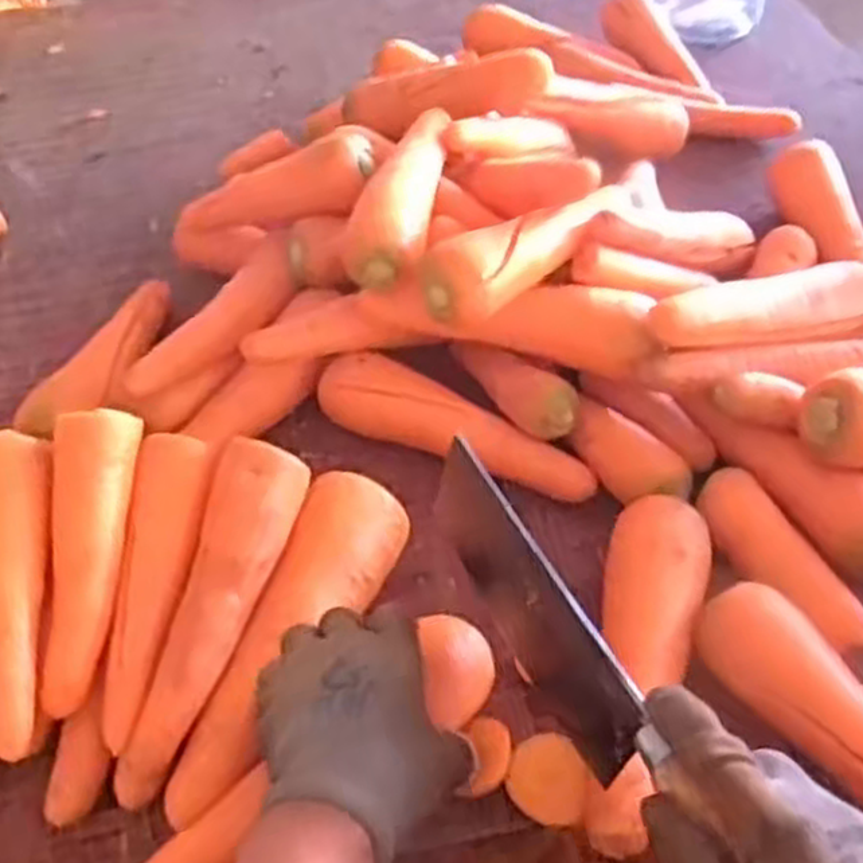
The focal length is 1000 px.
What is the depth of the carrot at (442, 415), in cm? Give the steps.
Edges: (321, 375), (598, 485)
Physical size ≈ 20.9 cm
Size in pixels = √((598 - 321)² + (485 - 375)²) = 298 px
Depth = focal length · physical size / size in pixels = 1000 · 20.9 / 298 = 70.1 cm
